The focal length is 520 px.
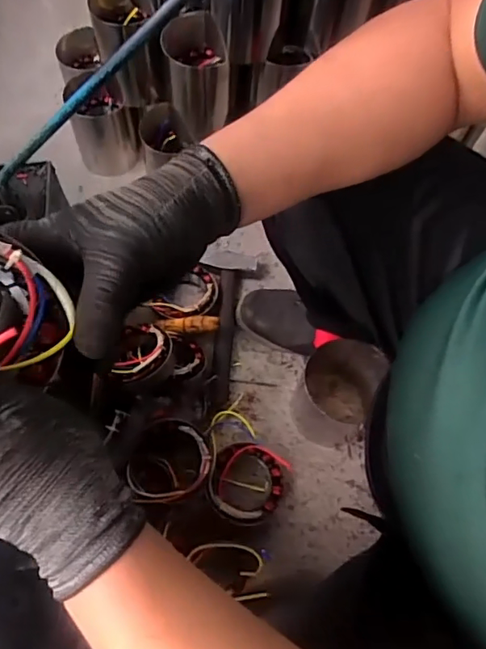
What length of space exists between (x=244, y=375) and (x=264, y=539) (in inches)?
9.99

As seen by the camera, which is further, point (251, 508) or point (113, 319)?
point (251, 508)

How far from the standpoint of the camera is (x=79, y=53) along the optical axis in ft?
3.354

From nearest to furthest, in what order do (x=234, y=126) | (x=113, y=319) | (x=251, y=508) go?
(x=113, y=319), (x=234, y=126), (x=251, y=508)

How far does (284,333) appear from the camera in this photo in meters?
0.856

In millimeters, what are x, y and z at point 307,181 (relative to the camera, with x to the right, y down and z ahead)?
(44, -103, 379)

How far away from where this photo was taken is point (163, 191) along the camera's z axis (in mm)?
313

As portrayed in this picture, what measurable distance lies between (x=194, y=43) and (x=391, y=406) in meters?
0.690

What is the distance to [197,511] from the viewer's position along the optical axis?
0.766 metres

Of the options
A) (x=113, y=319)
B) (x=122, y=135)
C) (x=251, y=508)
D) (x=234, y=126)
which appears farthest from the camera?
(x=122, y=135)

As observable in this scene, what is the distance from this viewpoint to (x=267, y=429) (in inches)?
33.43

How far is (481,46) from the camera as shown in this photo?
0.343 metres

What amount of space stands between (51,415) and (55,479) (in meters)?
0.032

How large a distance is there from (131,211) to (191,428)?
51.0 centimetres

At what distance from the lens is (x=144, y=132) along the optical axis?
3.186ft

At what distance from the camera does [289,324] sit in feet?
2.769

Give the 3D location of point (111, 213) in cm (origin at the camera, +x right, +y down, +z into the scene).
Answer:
(-8.0, -6.5, 30.2)

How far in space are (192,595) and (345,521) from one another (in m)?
0.584

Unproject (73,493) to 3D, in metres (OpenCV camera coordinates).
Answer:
(-0.086, 0.083, 0.254)

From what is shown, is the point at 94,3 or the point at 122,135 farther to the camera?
the point at 122,135

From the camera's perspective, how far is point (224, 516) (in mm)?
753

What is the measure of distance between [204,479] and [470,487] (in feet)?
1.507

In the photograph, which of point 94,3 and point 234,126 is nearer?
point 234,126
